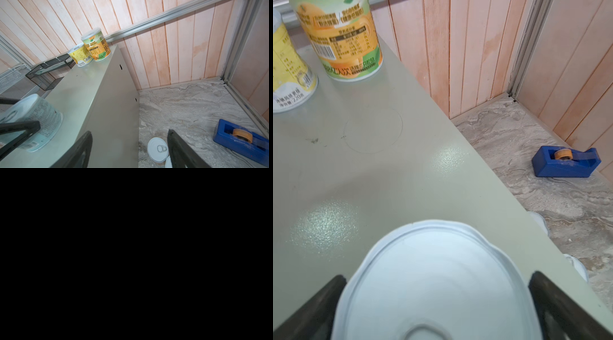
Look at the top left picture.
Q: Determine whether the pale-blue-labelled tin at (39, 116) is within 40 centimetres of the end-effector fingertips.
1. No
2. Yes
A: 2.
